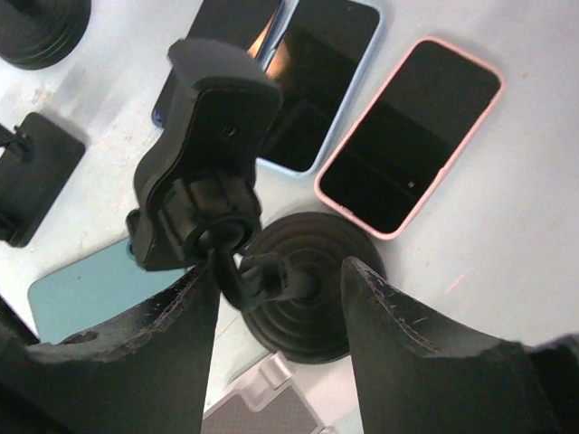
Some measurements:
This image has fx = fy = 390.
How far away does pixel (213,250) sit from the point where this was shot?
From the viewpoint of this photo, pixel (213,250) is 4.3 inches away.
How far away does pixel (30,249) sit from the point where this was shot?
From the viewpoint of this photo, pixel (30,249) is 13.8 inches away.
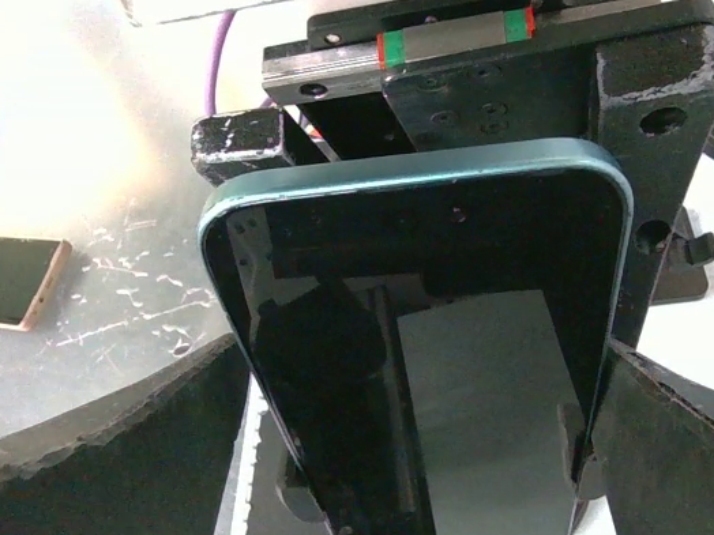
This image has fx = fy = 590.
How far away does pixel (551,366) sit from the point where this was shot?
From the viewpoint of this photo, pixel (551,366) is 4.5 inches away.
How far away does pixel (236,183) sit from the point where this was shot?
From the viewpoint of this photo, pixel (236,183) is 3.8 inches away.
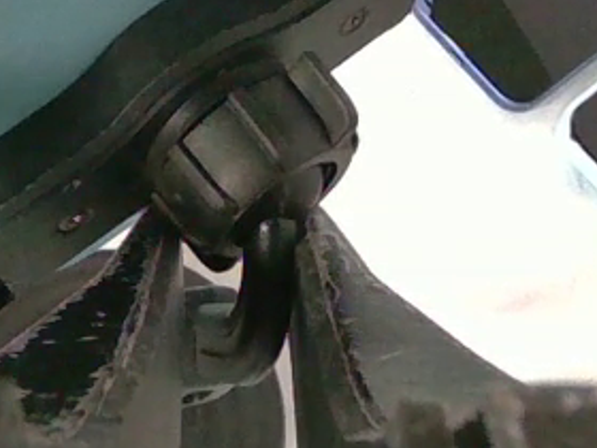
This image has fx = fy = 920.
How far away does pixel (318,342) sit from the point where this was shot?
From the viewpoint of this photo, pixel (318,342) is 3.6 inches away.
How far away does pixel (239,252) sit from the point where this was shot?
From the viewpoint of this photo, pixel (239,252) is 4.9 inches away.
